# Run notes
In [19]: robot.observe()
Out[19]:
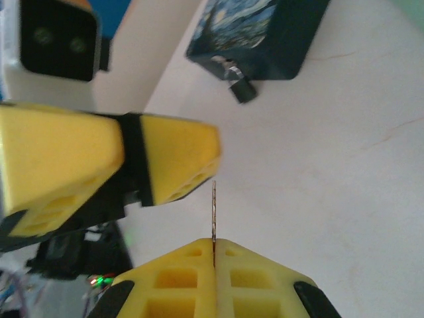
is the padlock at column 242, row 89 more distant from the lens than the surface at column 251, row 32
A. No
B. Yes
B
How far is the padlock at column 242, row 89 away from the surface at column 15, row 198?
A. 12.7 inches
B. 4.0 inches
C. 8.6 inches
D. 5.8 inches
A
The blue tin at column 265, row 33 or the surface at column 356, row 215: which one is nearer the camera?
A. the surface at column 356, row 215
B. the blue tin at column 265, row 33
A
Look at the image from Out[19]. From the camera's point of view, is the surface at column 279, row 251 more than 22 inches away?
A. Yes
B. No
B
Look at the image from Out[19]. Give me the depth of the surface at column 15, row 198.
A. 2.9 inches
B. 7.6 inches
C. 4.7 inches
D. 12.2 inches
A
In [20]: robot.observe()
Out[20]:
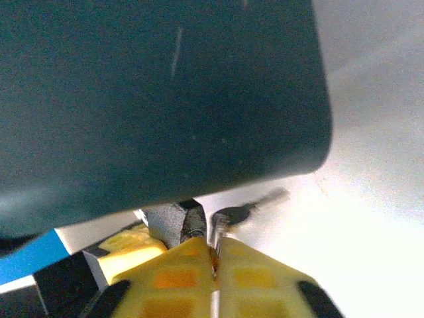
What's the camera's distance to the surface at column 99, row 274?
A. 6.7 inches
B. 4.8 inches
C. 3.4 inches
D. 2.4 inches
B
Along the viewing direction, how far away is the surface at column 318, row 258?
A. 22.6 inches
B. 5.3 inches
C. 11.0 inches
B
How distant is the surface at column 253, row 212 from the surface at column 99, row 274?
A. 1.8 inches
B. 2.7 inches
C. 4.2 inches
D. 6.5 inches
C
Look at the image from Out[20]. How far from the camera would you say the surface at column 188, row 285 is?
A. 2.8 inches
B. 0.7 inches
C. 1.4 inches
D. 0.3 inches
A
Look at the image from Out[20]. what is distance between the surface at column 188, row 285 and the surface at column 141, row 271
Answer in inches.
0.5 inches
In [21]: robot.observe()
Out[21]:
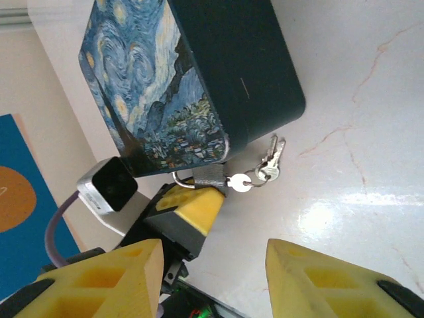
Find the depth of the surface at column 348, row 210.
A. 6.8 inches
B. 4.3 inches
A
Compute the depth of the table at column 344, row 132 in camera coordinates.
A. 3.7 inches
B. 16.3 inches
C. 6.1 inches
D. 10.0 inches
C
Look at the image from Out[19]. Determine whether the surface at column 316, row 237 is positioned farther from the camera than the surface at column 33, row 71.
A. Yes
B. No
A
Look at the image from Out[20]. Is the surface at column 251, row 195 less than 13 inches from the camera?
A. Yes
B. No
A
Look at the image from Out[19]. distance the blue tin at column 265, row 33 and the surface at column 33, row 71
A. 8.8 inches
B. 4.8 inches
A
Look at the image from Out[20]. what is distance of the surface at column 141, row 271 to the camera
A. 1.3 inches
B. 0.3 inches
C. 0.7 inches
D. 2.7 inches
D
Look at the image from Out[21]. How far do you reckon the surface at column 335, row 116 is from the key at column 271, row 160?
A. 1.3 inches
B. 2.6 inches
B
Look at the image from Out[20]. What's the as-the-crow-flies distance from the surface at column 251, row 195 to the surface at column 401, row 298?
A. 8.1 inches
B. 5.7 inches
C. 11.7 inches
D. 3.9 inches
D
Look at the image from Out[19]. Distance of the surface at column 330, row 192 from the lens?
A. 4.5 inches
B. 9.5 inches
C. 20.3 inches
B
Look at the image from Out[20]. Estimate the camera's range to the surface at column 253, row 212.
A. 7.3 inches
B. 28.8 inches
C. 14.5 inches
A
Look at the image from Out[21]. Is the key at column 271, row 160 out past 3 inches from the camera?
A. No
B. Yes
B
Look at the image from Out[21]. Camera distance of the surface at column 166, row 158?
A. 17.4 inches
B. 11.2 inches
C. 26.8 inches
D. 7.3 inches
D
